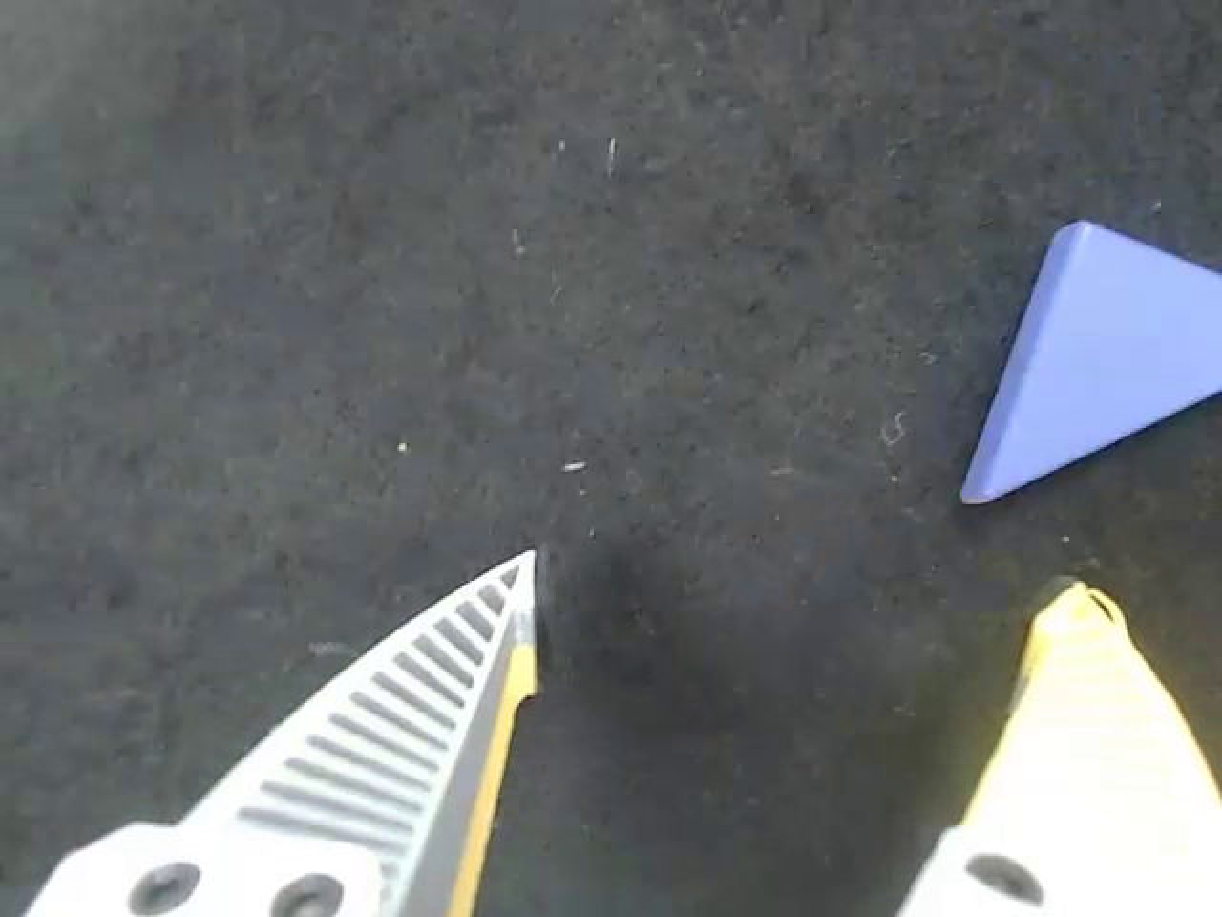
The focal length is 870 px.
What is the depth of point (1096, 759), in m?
0.090
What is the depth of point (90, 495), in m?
0.139
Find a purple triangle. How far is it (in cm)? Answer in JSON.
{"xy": [1098, 352], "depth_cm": 13.7}
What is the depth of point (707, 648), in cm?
14.3
